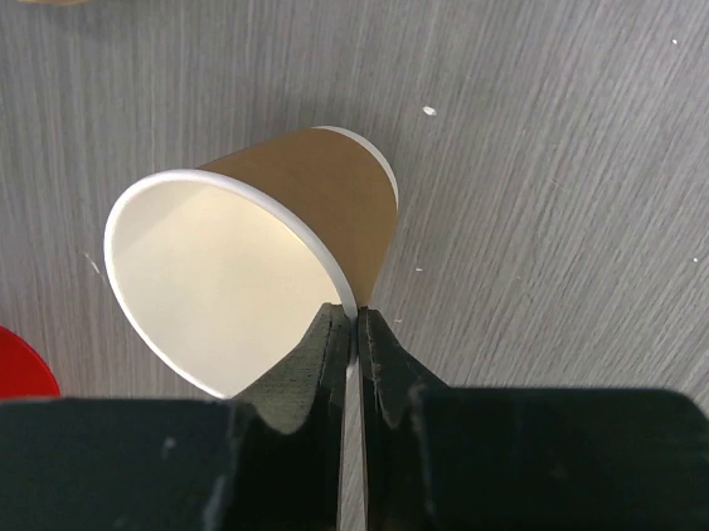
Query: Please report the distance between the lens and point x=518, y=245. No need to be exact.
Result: Roughly 9 inches.
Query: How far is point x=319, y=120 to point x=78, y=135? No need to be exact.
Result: Roughly 6 inches in a straight line.
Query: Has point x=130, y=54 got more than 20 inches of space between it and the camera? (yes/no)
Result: No
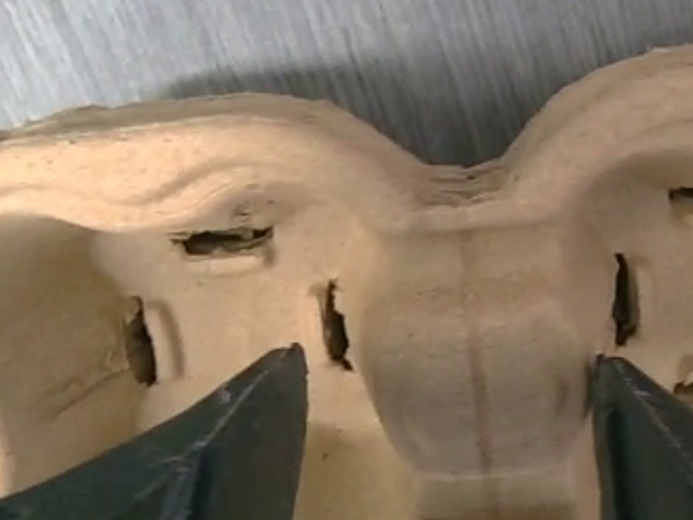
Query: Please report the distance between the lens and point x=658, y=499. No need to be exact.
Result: Roughly 4 inches.
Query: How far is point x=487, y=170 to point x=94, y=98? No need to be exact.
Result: Roughly 4 inches in a straight line.
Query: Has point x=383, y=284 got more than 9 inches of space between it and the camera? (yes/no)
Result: No
